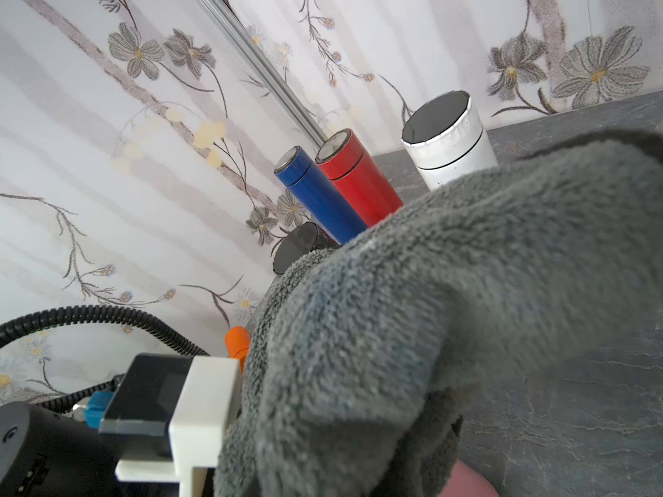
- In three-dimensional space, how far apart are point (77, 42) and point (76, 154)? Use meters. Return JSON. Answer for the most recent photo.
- {"estimate_m": 0.198}
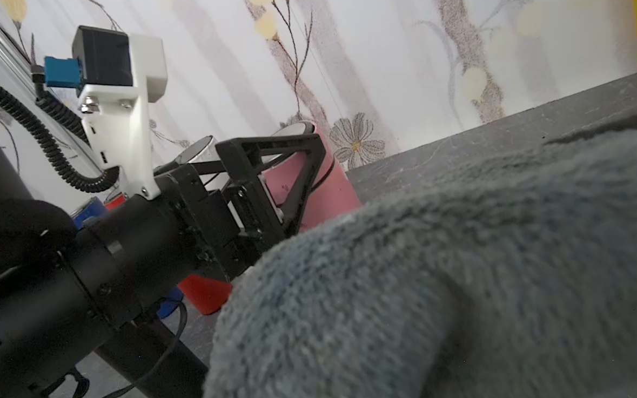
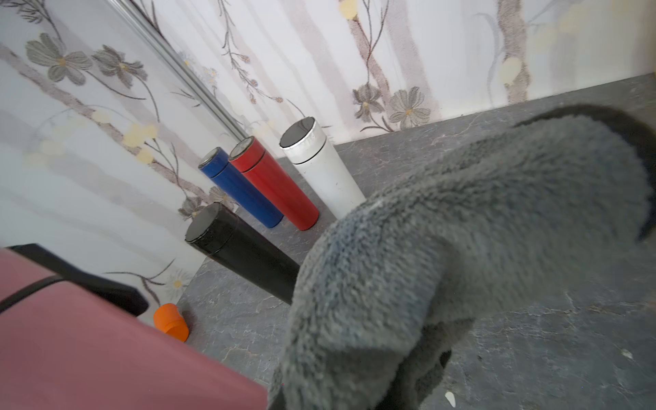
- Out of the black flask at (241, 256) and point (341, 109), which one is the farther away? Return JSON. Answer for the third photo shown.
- {"estimate": "point (341, 109)"}
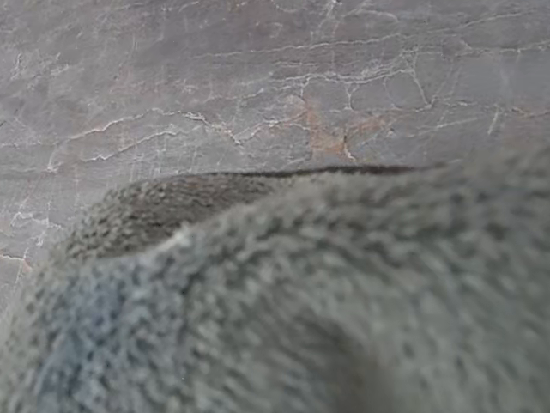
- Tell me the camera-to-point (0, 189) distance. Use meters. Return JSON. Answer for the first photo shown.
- {"estimate_m": 0.461}
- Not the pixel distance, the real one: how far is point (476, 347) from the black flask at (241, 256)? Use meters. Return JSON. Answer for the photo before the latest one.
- {"estimate_m": 0.313}
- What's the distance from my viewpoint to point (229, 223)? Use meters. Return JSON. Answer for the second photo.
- {"estimate_m": 0.184}
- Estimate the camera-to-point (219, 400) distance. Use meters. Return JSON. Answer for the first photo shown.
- {"estimate_m": 0.112}
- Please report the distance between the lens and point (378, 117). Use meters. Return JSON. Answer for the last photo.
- {"estimate_m": 0.298}
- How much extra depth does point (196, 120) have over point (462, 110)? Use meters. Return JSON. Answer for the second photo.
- {"estimate_m": 0.158}
